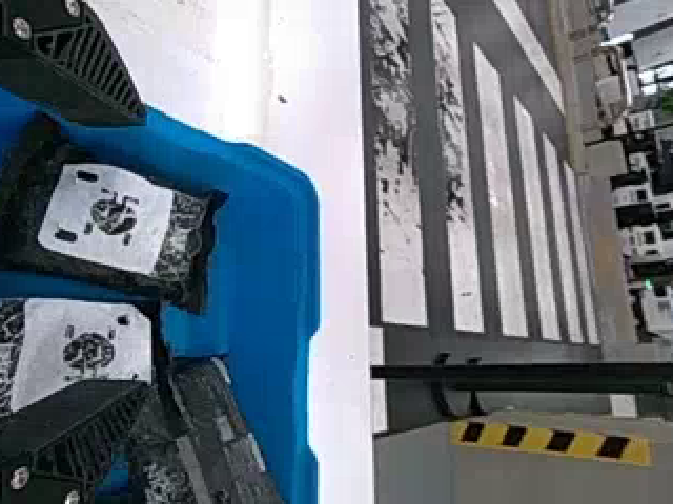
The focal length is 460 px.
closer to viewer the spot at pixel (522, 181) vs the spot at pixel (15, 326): The spot at pixel (15, 326)
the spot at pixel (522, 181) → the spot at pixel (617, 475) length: 2.67 m
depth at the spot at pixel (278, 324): 0.33 m
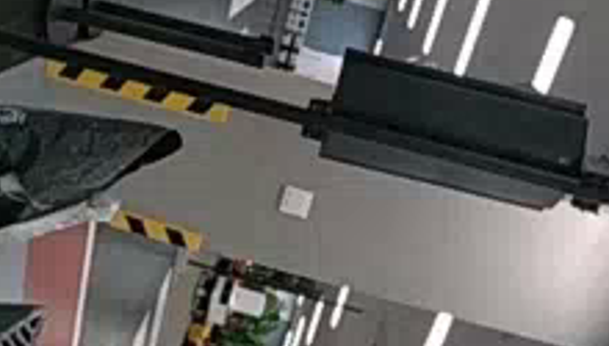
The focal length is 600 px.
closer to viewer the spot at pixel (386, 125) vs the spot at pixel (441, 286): The spot at pixel (386, 125)
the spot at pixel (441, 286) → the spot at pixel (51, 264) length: 1.80 m
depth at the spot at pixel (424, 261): 2.62 m
